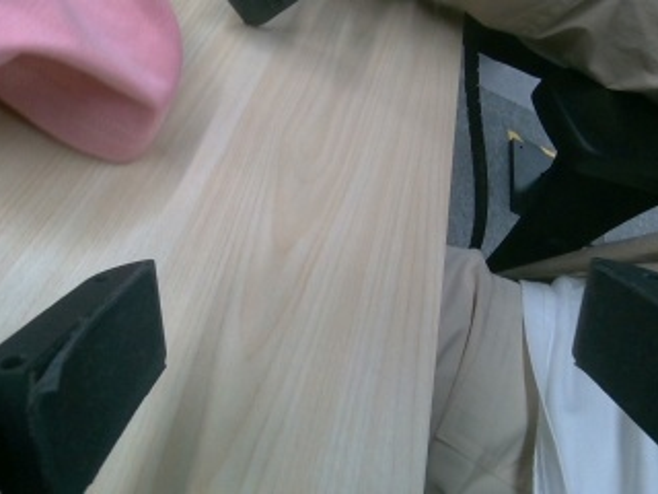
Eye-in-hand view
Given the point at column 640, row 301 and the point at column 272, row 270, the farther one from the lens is the point at column 272, row 270.
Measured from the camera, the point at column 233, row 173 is 18 centimetres away.
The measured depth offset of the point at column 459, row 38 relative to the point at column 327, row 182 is 11 centimetres.
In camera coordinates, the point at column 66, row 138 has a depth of 16 centimetres.
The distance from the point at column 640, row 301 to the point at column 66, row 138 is 17 centimetres.
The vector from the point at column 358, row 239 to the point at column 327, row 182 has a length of 3 centimetres.
